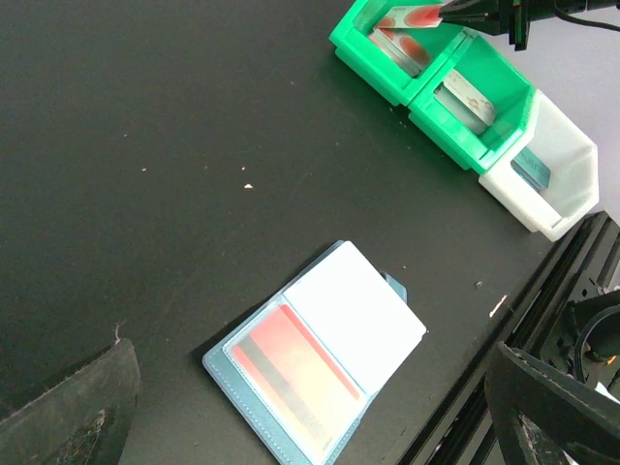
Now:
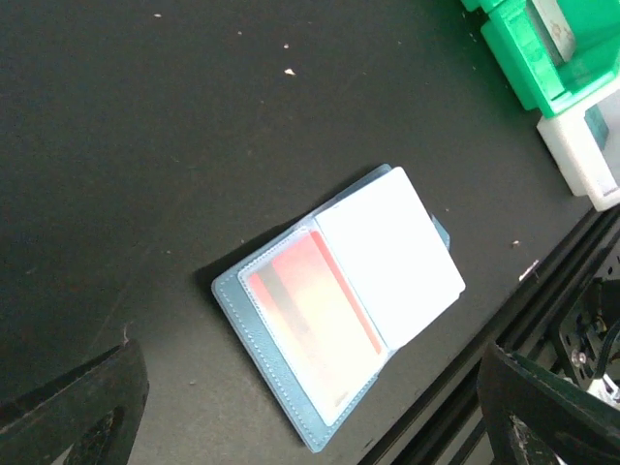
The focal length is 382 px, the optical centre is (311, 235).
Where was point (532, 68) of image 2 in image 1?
[455, 138]
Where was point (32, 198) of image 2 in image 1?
[64, 315]
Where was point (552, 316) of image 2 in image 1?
[533, 344]
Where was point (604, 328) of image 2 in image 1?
[588, 348]
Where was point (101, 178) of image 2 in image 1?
[112, 293]
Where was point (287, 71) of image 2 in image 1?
[246, 186]
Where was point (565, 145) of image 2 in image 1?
[504, 192]
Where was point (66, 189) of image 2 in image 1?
[87, 305]
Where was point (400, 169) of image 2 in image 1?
[348, 242]
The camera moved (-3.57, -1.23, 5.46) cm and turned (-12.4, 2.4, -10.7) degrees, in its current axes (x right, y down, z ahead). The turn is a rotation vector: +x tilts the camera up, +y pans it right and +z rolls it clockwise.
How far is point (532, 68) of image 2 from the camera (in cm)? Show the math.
Match in image 1: (455, 138)
Lens distortion: small
With the camera's turn undone = (455, 138) rotated by (12.4, -2.4, 10.7) degrees = (471, 76)
Disparity in x = 471 − 532 = -61 px
Pixels from centre = 471 − 311 = 160 px
Depth = (focal length × move right − pixels from centre × move ahead) / disparity = (382 × (-3.57) − 160 × 5.46) / (-61) = (-1363.74 − 873.6) / (-61) = -2237.34 / (-61) = 36.7 cm
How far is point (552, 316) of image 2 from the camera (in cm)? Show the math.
Match in image 1: (533, 344)
Lens distortion: small
With the camera's turn undone = (533, 344) rotated by (12.4, -2.4, 10.7) degrees = (488, 292)
Disparity in x = 488 − 552 = -64 px
Pixels from centre = 488 − 311 = 177 px
Depth = (focal length × move right − pixels from centre × move ahead) / disparity = (382 × (-3.57) − 177 × 5.46) / (-64) = (-1363.74 − 966.42) / (-64) = -2330.16 / (-64) = 36.4 cm
